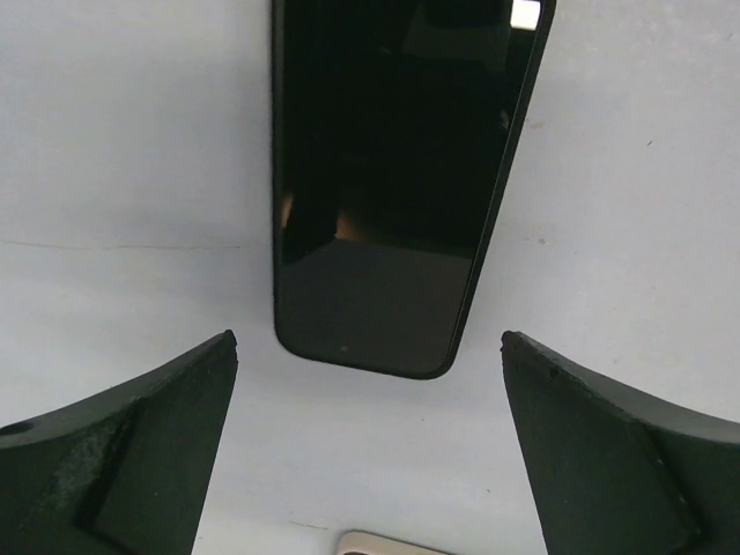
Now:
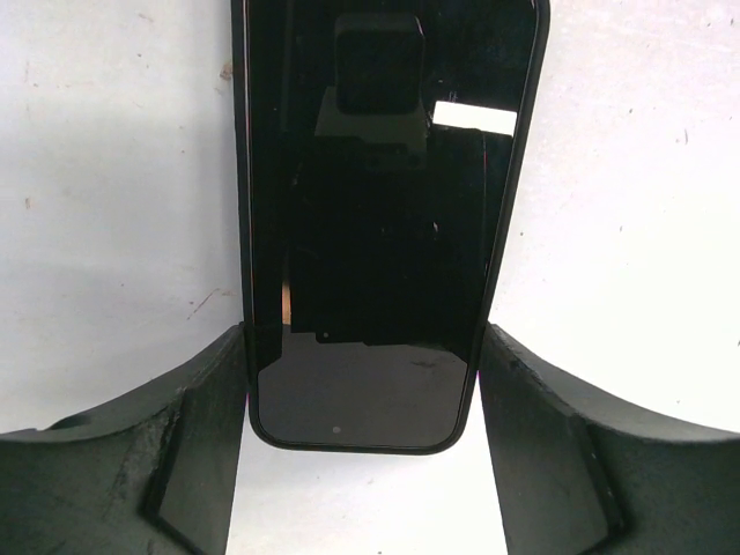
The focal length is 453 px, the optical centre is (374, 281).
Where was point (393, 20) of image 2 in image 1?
out of view
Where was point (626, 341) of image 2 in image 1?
out of view
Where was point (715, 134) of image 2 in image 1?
out of view
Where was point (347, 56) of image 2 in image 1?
out of view
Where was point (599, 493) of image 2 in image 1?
on the gripper
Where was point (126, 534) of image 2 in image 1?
on the gripper
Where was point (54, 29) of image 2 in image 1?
out of view
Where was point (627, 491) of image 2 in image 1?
on the gripper
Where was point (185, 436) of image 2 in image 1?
on the gripper
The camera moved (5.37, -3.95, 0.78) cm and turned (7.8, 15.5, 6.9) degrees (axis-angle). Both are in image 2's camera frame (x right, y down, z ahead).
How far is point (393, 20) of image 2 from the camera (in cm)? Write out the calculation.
Same point in image 1: out of view, so can't triangulate
Depth by eye ≈ 11.0 cm
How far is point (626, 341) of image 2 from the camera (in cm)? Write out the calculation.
Same point in image 1: out of view, so can't triangulate
Depth by eye ≈ 17.5 cm
